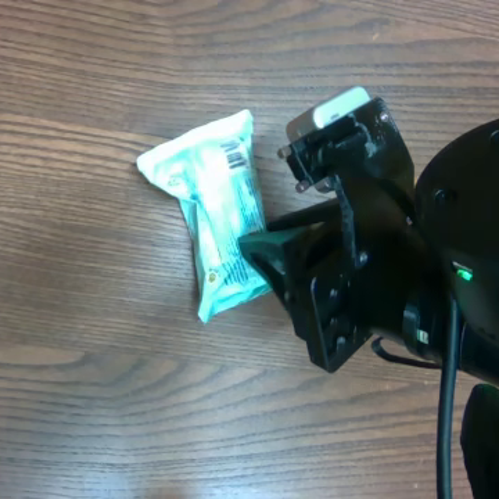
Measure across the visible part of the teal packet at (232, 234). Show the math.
Actual size ≈ 12.5 cm
Edge pixels: (190, 130), (258, 296)
Apparent size = √((258 - 190)² + (296 - 130)²) = 179 px
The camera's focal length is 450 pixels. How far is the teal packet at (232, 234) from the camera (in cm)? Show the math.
Depth = focal length · actual size / apparent size = 450 · 12.5 / 179 = 31.4 cm
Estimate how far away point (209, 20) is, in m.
0.334
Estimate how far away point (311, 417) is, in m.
0.348
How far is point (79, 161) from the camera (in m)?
0.324
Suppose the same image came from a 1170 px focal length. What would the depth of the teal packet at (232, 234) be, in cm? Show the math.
Depth = focal length · actual size / apparent size = 1170 · 12.5 / 179 = 81.7 cm
